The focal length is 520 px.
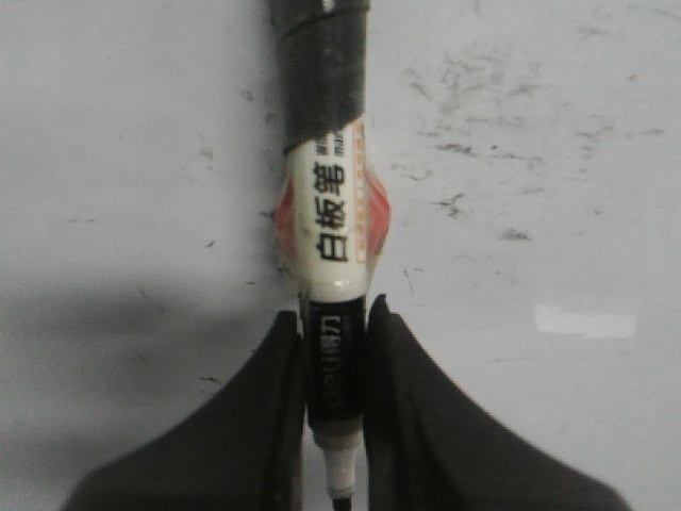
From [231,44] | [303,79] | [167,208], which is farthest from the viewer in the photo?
[167,208]

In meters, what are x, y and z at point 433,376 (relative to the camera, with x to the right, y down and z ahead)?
(0.016, 0.026, 0.093)

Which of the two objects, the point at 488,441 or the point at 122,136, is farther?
the point at 122,136

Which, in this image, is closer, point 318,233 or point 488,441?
point 488,441

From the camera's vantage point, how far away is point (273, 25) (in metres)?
0.124

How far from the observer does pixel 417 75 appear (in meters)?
0.127

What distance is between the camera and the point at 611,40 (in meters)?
0.122

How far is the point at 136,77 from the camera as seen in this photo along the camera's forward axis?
5.21 inches

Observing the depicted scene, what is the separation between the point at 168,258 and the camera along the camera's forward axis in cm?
15.7

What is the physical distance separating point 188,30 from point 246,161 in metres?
0.034

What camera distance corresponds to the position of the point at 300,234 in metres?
0.113

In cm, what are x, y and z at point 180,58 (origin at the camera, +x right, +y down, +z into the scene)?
(-4.0, -4.3, 12.9)

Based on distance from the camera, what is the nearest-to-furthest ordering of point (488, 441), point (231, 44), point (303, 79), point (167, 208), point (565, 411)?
point (488, 441) → point (303, 79) → point (231, 44) → point (167, 208) → point (565, 411)

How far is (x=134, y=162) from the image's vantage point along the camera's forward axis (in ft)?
0.469

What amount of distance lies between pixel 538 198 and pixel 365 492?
0.381 feet

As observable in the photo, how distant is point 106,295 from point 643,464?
19.4 centimetres

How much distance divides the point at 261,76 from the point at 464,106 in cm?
5.1

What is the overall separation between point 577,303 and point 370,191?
7.9 cm

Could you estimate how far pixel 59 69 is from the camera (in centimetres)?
13.3

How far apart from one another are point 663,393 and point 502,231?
8.4cm

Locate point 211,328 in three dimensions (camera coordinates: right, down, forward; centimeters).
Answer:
(-4.2, 3.1, 16.9)

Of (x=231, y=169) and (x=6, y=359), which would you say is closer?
(x=231, y=169)

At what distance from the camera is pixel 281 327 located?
4.47 inches
